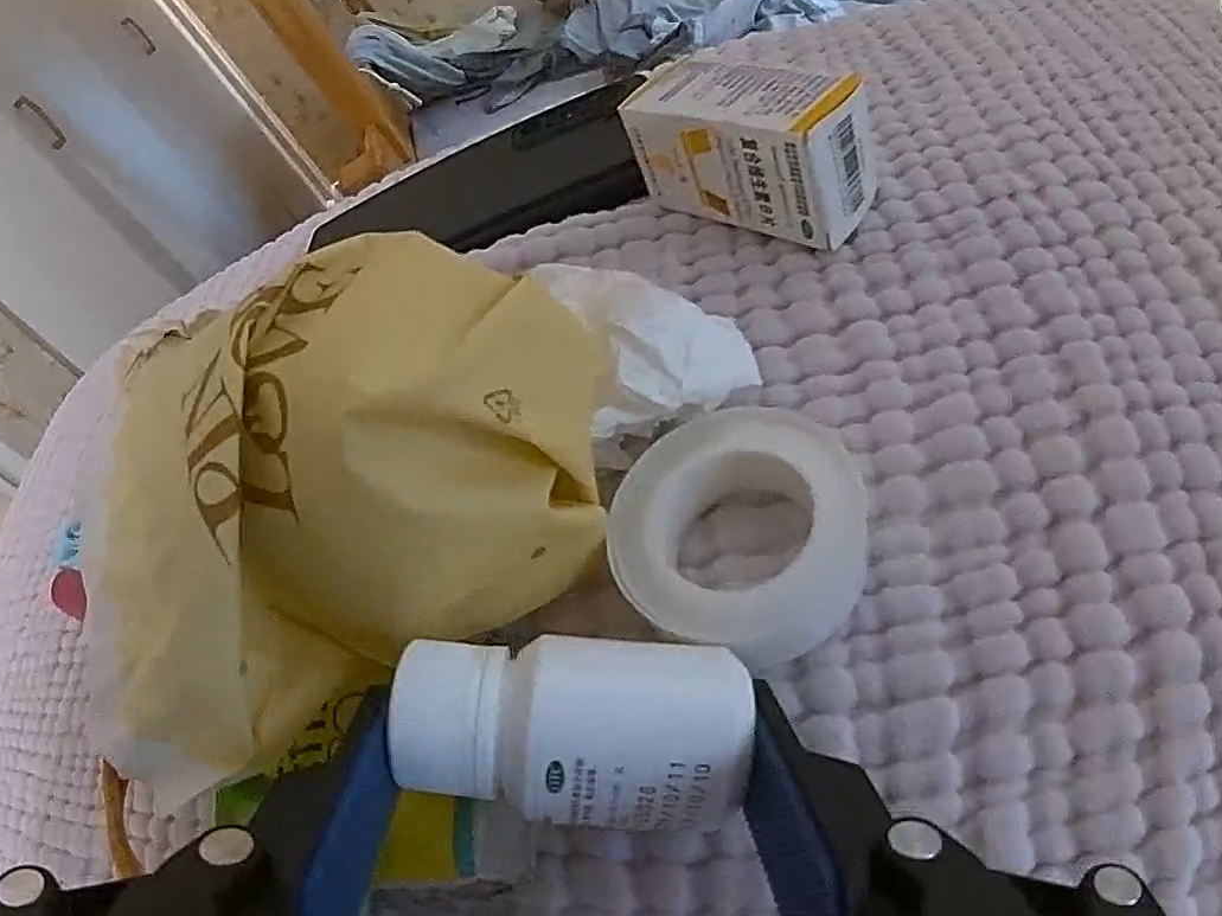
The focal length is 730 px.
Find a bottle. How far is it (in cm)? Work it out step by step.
Location: (590, 734)
Edge pixels: (389, 719), (752, 743)
Size in pixels = √((752 - 389)² + (743 - 719)²) = 364 px
Physical size ≈ 5.0 cm
Depth = focal length × physical size / size in pixels = 730 × 5.0 / 364 = 10.0 cm
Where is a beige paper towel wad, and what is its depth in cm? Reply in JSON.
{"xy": [353, 466], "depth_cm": 9.6}
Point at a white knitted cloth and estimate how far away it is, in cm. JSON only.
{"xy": [1196, 418], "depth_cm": 10.3}
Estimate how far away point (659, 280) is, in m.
0.182
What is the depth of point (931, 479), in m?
0.125
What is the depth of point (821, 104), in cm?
13.8
